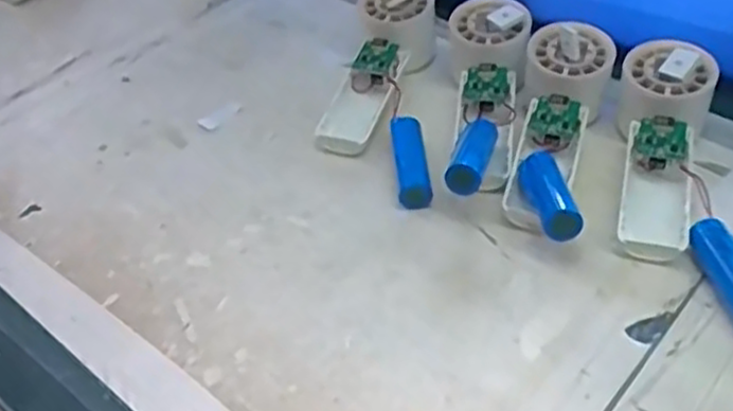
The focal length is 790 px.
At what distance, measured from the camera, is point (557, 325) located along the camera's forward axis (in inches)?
16.57

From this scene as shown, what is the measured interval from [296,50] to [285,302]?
0.844 ft

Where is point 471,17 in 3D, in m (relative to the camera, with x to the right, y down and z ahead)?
(0.075, -0.134, 0.558)

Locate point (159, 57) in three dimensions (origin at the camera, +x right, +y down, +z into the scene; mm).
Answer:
(-168, -120, 639)

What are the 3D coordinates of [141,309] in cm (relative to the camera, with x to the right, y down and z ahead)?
(-12.8, 5.9, 45.0)

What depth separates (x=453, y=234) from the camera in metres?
0.475

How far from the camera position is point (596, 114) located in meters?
0.552

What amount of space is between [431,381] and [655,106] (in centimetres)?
23.0

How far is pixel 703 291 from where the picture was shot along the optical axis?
43.0 centimetres

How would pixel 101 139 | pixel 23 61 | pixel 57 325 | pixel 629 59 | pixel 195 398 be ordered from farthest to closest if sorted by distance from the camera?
pixel 23 61 > pixel 101 139 > pixel 629 59 > pixel 57 325 > pixel 195 398

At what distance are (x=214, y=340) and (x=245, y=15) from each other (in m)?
0.341

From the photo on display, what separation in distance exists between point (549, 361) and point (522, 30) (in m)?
0.247

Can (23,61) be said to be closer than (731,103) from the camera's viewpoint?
No

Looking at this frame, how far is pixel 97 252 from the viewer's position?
1.579ft

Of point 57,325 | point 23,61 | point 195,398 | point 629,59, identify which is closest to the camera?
point 195,398

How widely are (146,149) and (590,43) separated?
0.315 meters

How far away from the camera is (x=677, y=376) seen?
0.393 m

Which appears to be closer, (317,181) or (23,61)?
(317,181)

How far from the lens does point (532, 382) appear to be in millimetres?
396

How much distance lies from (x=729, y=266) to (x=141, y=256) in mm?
332

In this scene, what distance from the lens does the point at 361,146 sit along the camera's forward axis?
0.535 m

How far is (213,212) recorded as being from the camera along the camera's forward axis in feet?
1.655
